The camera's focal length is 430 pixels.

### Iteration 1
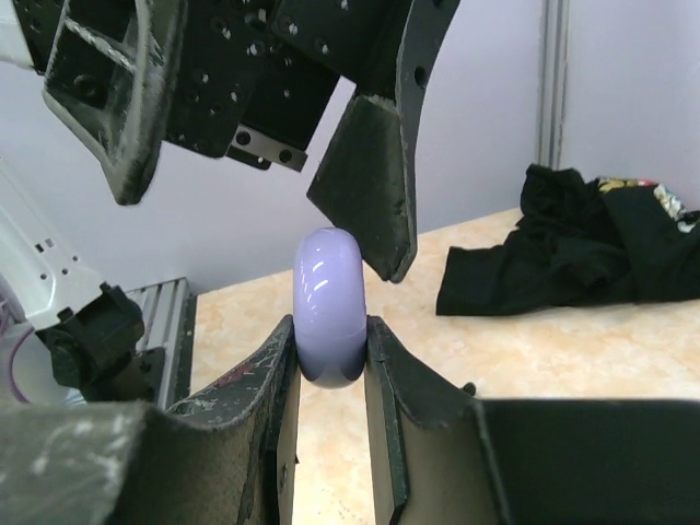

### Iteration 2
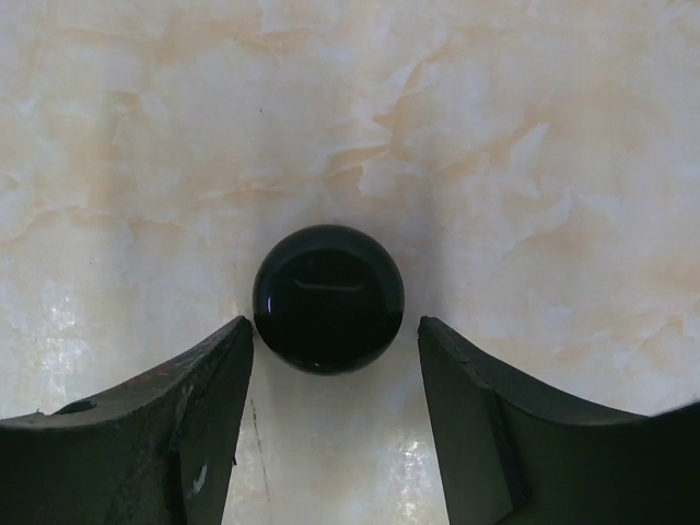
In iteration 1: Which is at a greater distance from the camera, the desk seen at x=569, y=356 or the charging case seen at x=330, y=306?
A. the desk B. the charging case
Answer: A
